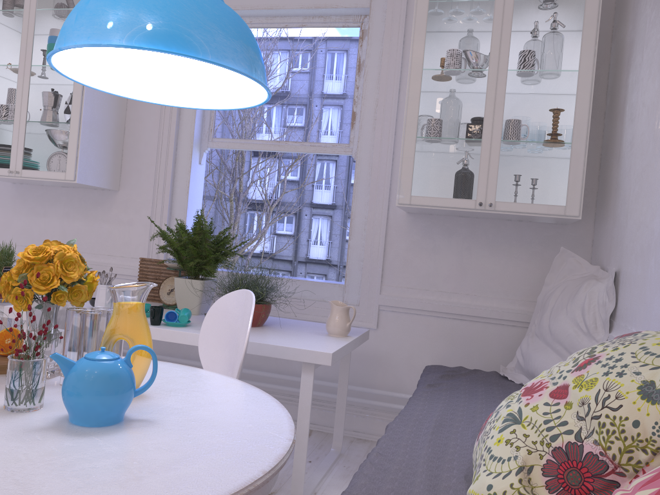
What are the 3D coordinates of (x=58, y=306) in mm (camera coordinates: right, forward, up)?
(-671, 1416, -146)

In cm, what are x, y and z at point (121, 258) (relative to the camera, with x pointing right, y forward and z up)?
(-129, 354, -7)

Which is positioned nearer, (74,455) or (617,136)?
(74,455)

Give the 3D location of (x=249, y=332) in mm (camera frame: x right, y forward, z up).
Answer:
(-249, 1757, -261)

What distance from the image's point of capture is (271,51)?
3476mm

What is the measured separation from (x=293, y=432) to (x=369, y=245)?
2.02 meters

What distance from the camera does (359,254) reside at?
10.5 feet

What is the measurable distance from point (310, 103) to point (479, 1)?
3.77 feet

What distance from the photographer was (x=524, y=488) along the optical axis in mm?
1007

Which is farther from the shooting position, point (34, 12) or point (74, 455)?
point (34, 12)

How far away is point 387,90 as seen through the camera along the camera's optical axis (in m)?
3.13

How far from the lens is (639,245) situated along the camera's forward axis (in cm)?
200

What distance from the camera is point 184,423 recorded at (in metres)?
1.18

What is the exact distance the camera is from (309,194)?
6.74 meters

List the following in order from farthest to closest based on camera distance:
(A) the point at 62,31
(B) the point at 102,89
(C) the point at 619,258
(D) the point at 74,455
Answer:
(C) the point at 619,258 > (B) the point at 102,89 > (A) the point at 62,31 > (D) the point at 74,455

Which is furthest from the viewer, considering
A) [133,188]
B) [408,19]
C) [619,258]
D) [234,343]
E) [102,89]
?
[133,188]

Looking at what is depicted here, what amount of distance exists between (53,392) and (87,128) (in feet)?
7.52

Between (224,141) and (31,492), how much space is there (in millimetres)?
2902

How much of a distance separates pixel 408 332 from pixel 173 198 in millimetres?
1634

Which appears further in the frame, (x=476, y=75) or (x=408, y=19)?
(x=408, y=19)

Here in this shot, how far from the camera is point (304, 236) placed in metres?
6.75

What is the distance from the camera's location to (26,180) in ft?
11.2

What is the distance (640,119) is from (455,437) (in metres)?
1.39
